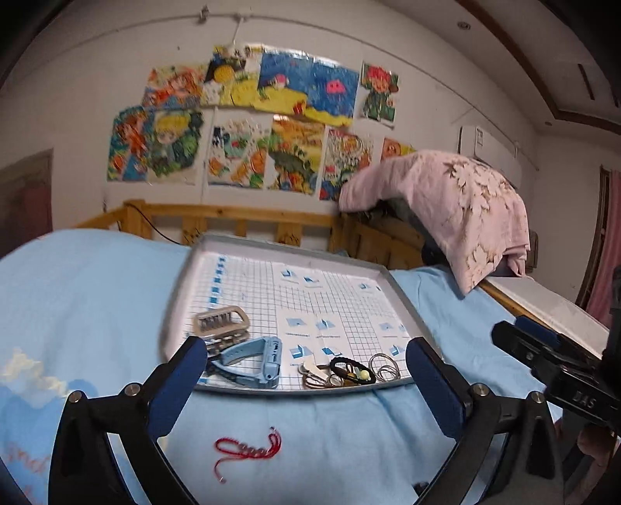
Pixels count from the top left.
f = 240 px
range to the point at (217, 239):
0.375 metres.
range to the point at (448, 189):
0.532 metres.
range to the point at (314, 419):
0.207 metres.
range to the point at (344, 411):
0.220 metres.
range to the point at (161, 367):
0.075 metres.
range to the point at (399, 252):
0.836 metres.
